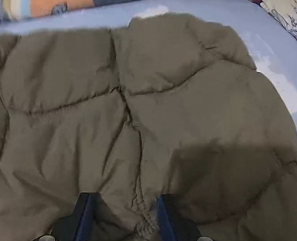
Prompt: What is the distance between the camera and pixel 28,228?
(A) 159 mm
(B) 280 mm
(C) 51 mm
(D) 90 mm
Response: D

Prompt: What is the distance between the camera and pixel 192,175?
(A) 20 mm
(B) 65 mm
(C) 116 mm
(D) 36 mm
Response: C

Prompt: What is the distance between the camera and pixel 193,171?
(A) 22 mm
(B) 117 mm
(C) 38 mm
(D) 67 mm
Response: B

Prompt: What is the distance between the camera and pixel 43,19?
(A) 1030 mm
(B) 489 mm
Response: B

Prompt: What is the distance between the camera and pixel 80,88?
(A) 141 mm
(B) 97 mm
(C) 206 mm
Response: A

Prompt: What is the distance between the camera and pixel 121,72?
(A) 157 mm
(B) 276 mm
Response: A

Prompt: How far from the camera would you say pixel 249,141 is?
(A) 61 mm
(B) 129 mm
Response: B

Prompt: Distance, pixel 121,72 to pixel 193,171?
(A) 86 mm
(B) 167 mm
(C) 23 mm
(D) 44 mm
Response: A

